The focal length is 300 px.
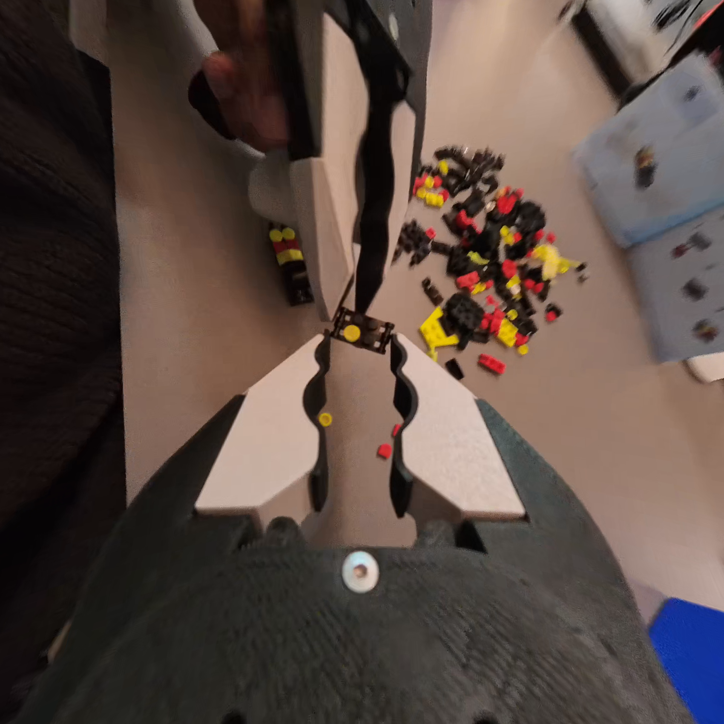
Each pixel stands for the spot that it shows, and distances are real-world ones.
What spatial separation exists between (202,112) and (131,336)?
133mm

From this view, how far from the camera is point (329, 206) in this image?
11.5cm

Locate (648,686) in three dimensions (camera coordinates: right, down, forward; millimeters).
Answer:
(39, 45, 42)

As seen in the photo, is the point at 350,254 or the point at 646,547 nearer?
the point at 350,254

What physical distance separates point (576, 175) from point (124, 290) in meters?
0.443

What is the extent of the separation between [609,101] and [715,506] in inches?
19.76

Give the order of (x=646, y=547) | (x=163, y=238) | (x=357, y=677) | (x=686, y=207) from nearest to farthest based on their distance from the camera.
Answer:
(x=357, y=677) → (x=163, y=238) → (x=646, y=547) → (x=686, y=207)

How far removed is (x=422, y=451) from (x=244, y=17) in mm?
168

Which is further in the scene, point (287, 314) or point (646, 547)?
point (646, 547)

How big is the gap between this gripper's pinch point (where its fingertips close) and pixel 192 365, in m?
0.096

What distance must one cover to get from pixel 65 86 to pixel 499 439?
0.682 ft

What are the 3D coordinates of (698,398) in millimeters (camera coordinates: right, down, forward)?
(368, 39, 332)

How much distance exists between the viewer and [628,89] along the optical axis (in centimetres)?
38.7

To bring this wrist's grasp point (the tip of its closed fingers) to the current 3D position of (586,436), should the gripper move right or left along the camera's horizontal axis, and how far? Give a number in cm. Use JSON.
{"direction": "right", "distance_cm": 19.3}

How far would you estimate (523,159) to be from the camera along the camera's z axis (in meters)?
0.313

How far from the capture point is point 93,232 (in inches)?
5.20

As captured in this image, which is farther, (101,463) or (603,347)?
(603,347)

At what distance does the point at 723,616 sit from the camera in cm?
22.0

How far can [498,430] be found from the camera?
0.269 feet

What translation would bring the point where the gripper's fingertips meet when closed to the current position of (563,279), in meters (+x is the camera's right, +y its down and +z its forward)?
(0.196, -0.066, 0.143)

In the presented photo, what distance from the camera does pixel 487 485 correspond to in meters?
0.068

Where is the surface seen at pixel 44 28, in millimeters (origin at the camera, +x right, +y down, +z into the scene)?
(-122, -128, 116)

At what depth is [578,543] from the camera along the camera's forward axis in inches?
2.27

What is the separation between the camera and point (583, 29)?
40.6 cm

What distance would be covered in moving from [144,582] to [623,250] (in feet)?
1.543

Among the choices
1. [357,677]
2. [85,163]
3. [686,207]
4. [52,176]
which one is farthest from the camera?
[686,207]

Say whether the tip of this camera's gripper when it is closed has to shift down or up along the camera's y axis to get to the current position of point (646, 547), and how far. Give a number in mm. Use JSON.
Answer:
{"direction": "down", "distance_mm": 172}
